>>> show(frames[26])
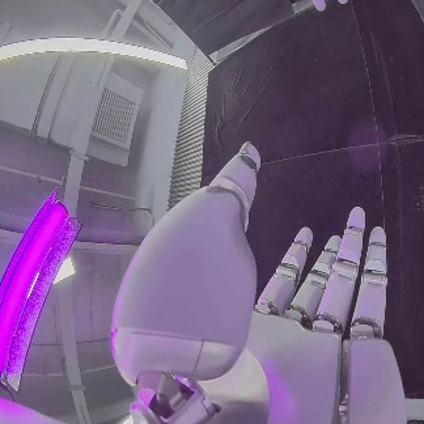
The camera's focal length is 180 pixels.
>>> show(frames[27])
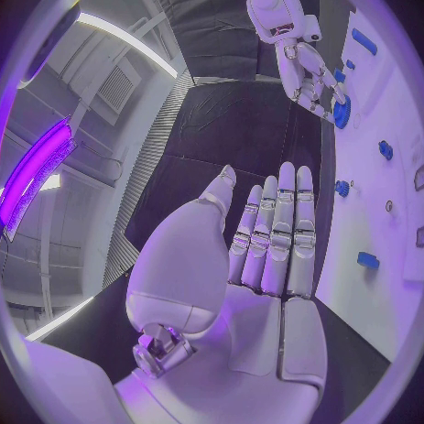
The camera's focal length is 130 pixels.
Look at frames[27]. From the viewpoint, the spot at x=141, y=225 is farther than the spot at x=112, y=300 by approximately 0.4 m.
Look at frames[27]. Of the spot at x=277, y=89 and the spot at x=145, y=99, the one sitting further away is the spot at x=145, y=99.
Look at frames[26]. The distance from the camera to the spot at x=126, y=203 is 2.2 m.
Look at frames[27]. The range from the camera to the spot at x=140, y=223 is 1.1 m.
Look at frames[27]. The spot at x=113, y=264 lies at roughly 1.3 m from the camera.
